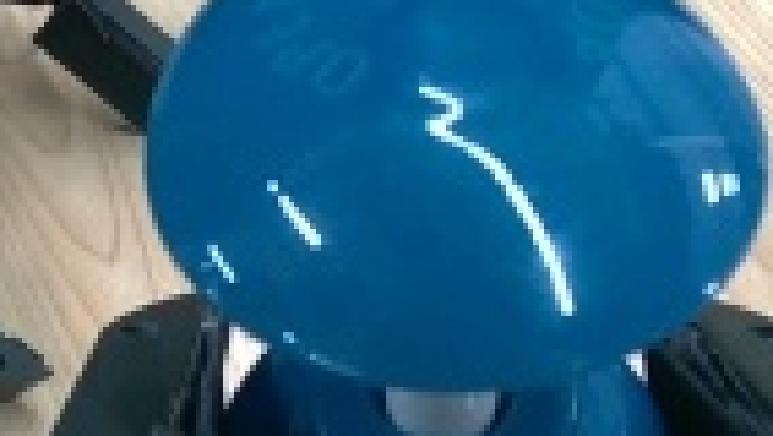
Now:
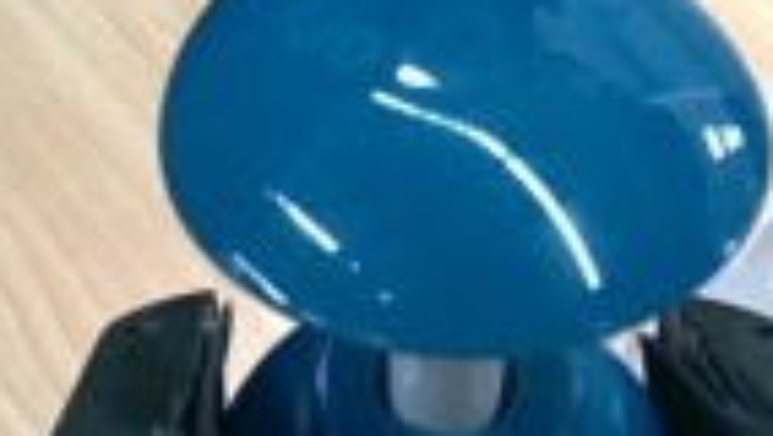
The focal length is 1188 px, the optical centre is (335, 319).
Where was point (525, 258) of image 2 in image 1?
moved
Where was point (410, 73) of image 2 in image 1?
moved
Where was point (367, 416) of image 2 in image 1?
on the gripper
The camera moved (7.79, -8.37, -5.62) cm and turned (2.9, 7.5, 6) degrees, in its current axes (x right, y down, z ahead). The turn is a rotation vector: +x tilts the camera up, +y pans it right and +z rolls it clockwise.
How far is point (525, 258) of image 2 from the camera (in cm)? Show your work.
Match in image 1: it moved, so can't triangulate
Estimated depth ≈ 5.9 cm
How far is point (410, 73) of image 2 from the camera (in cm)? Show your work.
Match in image 1: it moved, so can't triangulate
Estimated depth ≈ 6.0 cm
